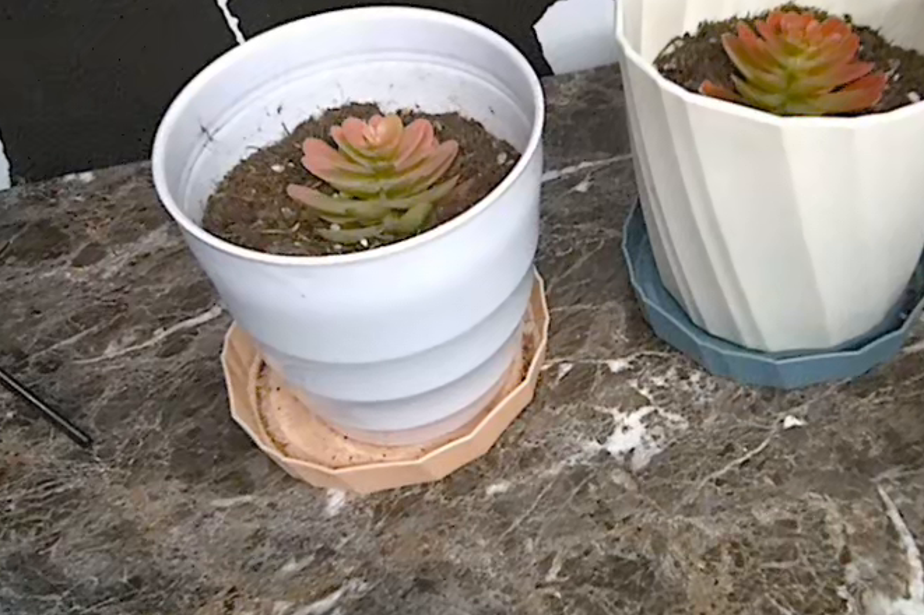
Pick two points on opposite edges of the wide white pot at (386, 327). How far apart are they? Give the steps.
Real span ≈ 14.6 cm
Edge pixels: (332, 422), (355, 9)
Span in the image = √((355 − 332)² + (422 − 9)²) = 414 px
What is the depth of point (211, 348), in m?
0.42
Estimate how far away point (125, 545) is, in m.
0.36
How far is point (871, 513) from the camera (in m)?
0.34
